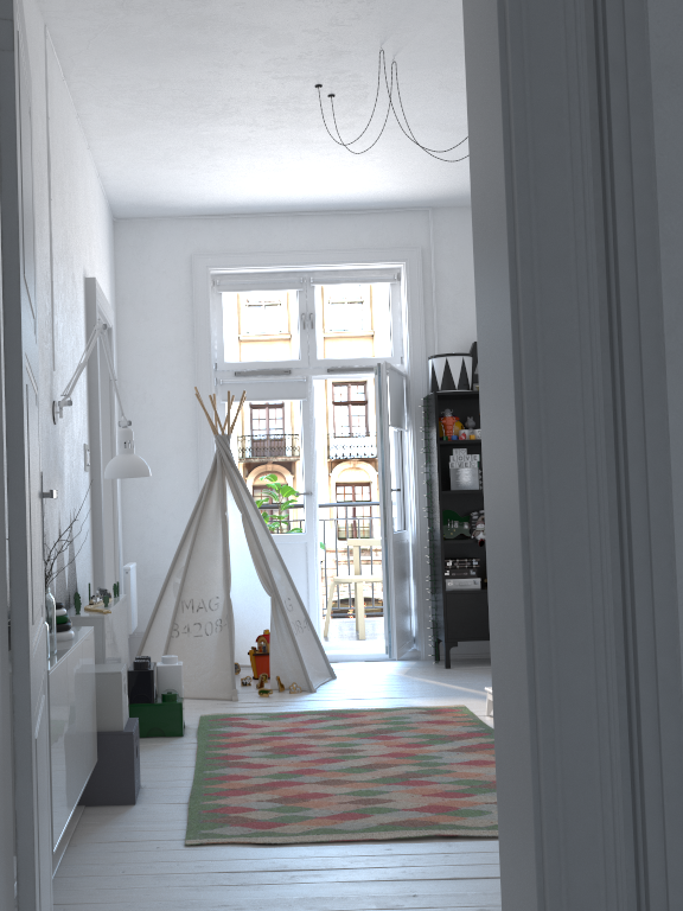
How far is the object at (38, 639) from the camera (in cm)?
281.3
